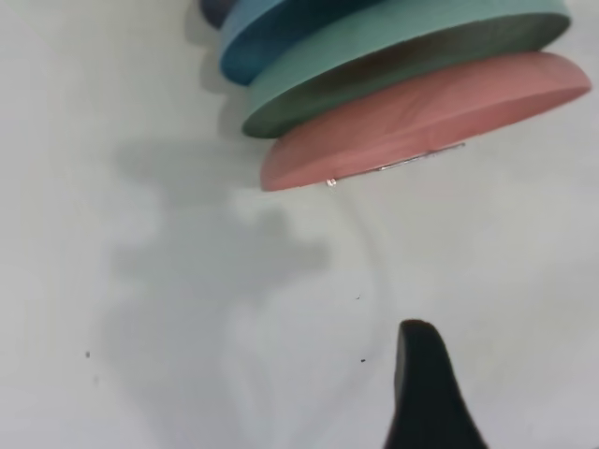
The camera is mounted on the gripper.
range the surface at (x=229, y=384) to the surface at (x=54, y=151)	22.0 cm
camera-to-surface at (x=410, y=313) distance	46.5 cm
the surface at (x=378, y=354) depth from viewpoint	46.4 cm
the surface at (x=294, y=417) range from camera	45.9 cm
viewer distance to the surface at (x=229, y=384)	45.1 cm
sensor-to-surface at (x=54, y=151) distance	42.3 cm
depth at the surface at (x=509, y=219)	47.0 cm
